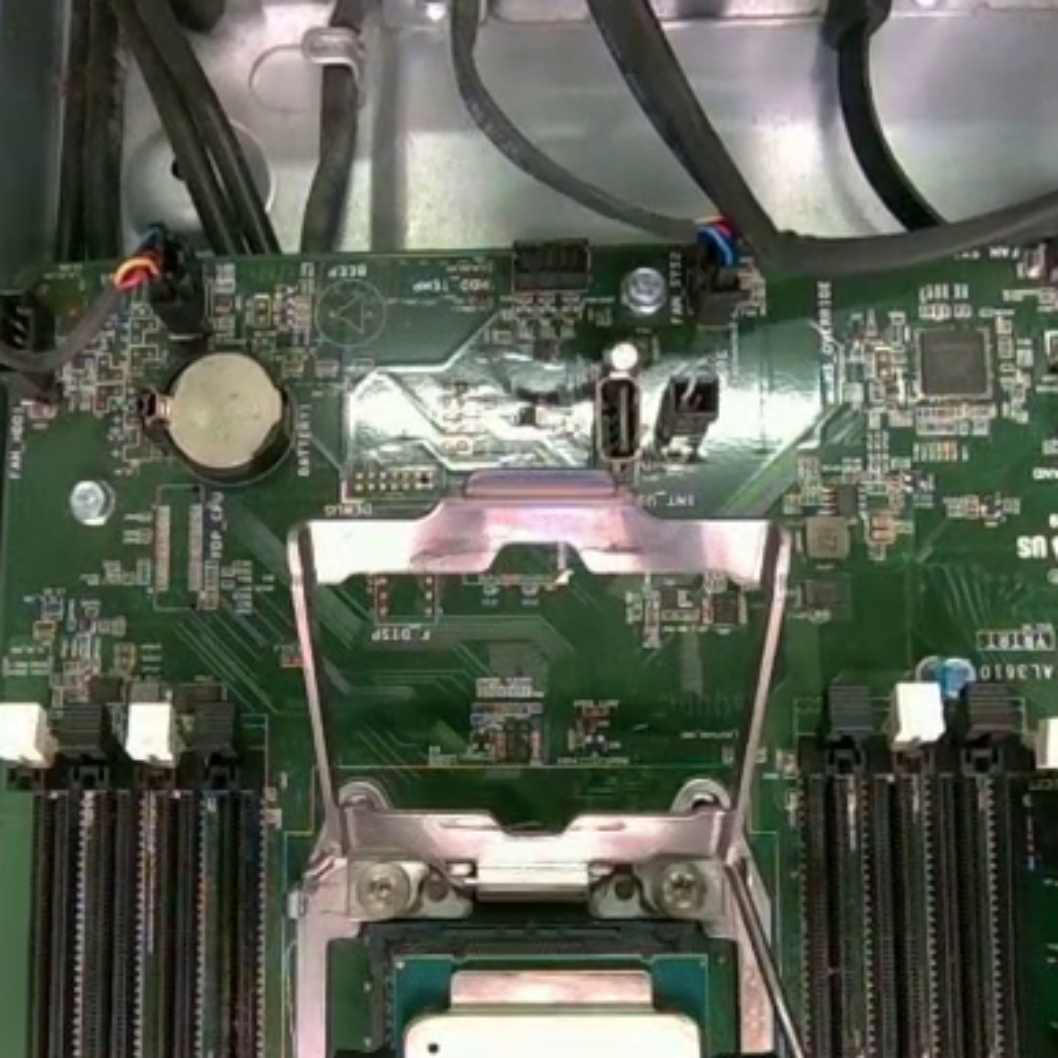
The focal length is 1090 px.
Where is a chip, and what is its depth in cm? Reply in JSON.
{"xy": [955, 354], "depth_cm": 18.1}
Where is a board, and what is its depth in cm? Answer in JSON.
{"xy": [996, 526], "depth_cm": 17.8}
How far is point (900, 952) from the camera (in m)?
0.17
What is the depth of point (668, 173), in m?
0.20
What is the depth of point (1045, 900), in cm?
16.0
